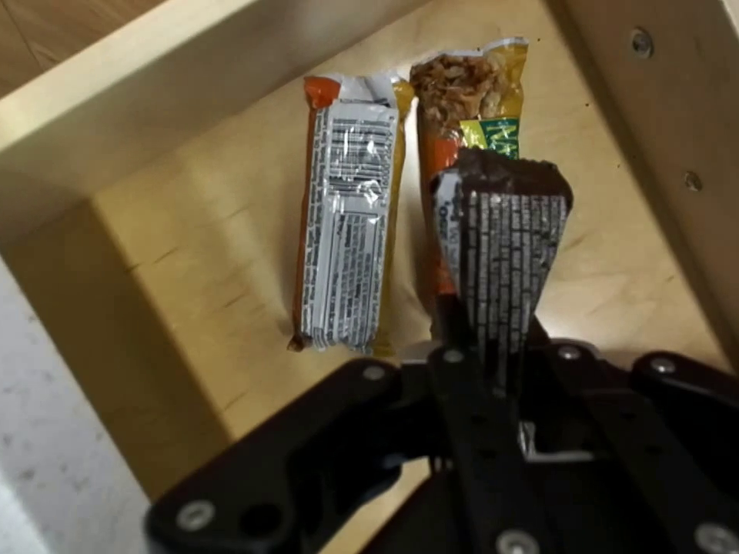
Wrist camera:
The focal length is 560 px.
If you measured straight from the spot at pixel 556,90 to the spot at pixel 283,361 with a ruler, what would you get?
Roughly 17.7 cm in a straight line.
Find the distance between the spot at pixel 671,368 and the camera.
About 11.6 cm.
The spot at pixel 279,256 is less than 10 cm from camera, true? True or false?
False.
